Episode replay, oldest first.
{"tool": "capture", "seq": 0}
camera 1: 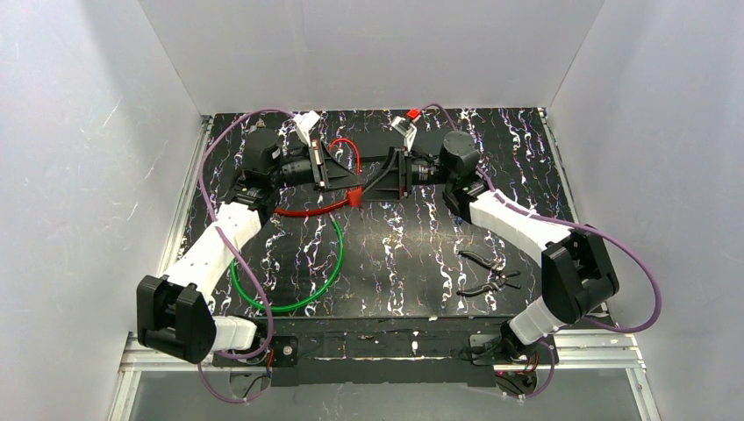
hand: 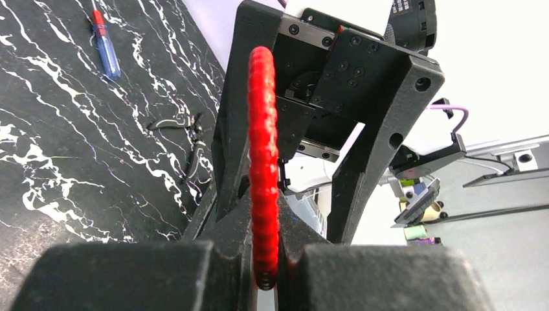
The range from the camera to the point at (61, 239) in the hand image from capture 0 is 0.320 meters.
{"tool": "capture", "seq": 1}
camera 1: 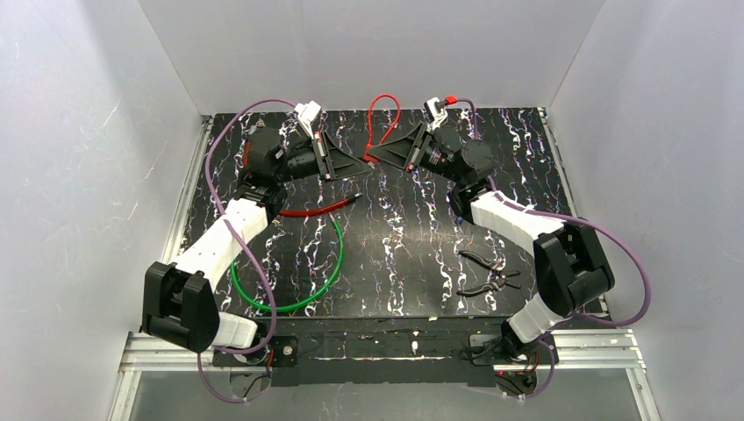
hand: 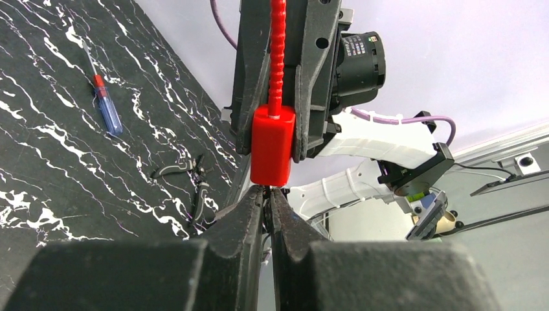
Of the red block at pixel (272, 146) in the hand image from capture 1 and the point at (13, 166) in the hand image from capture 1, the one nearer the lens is the red block at pixel (272, 146) in the hand image from capture 1.
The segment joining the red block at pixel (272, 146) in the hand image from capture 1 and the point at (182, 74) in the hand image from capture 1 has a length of 0.638 meters.
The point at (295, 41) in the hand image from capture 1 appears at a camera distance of 0.171 meters.
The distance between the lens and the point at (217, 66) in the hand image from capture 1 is 0.744 meters.
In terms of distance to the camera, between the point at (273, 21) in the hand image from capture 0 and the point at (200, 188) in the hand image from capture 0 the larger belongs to the point at (200, 188) in the hand image from capture 0.
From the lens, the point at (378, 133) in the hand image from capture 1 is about 0.375 meters away.
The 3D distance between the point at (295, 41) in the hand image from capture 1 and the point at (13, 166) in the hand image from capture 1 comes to 0.360 meters.
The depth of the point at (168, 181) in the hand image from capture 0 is 0.484 meters.
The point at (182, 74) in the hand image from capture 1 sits 0.687 meters from the camera.
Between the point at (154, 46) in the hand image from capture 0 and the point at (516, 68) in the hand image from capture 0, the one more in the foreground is the point at (154, 46) in the hand image from capture 0.
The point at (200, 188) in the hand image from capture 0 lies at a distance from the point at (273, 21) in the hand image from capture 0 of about 0.453 meters.
